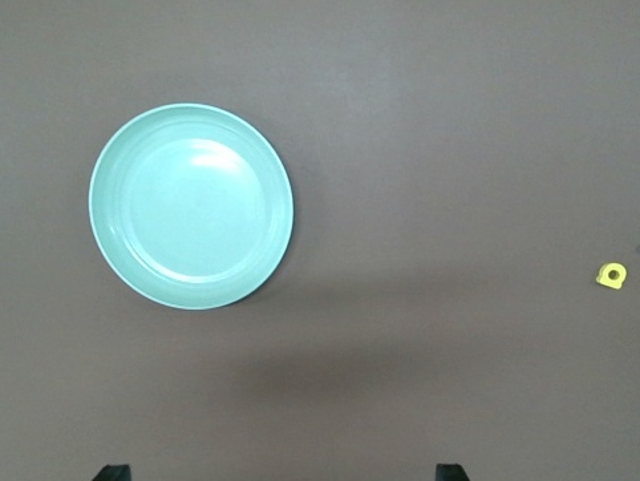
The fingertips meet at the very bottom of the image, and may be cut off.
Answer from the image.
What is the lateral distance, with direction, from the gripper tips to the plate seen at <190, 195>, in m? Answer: left 0.117
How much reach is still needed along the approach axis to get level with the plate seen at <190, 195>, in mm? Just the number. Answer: 359
